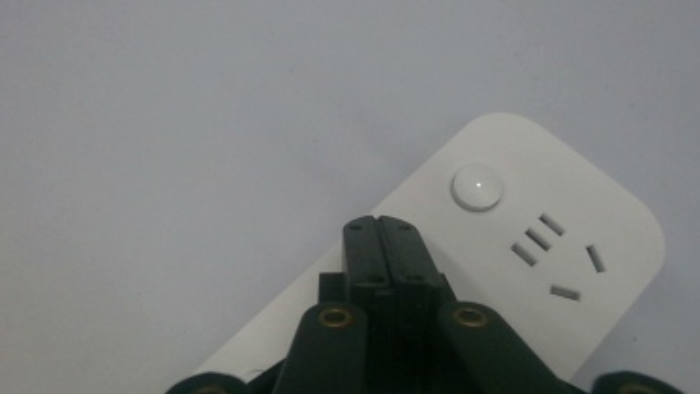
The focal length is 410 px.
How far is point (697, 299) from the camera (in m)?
0.138
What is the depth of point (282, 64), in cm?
17.9
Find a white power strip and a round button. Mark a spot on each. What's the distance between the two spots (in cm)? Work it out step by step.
White power strip: pixel (543, 239), depth ≈ 11.4 cm
Round button: pixel (477, 184), depth ≈ 11.9 cm
Gap in the image plane ≈ 2.3 cm
Depth gap = 11.9 - 11.4 = 0.5 cm
Distance = √(gap in the image plane² + depth gap²) = √(2.3² + 0.5²) = 2.4 cm
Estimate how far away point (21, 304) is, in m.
0.144
